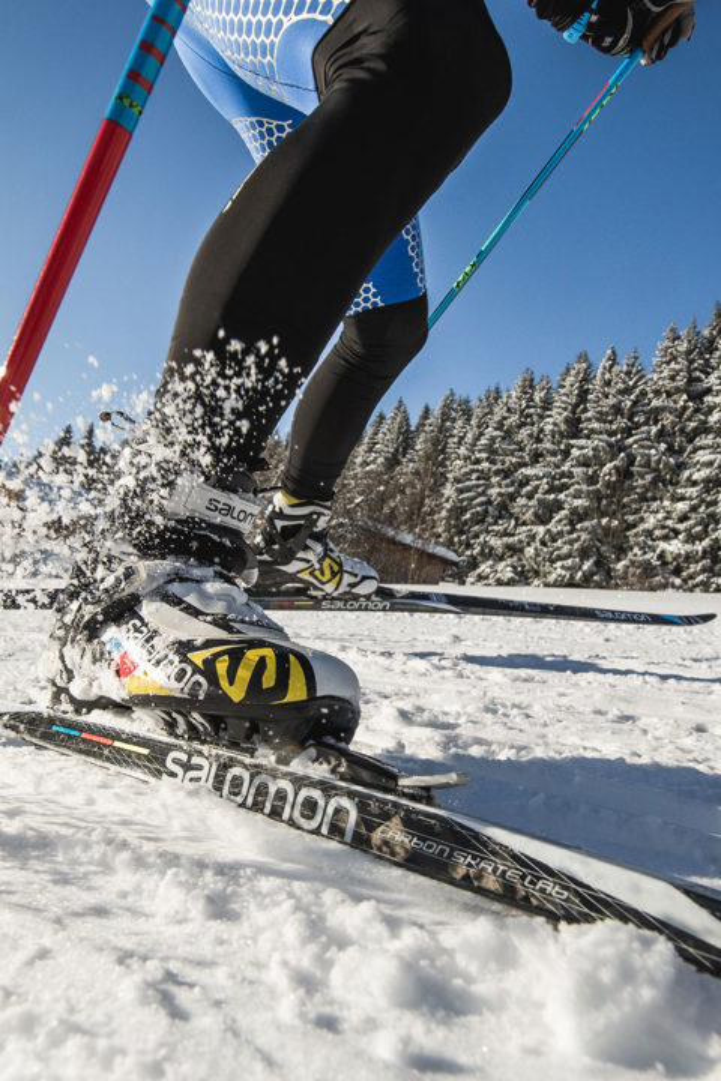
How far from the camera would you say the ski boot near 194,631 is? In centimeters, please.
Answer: The range from the camera to the ski boot near 194,631 is 61 cm.
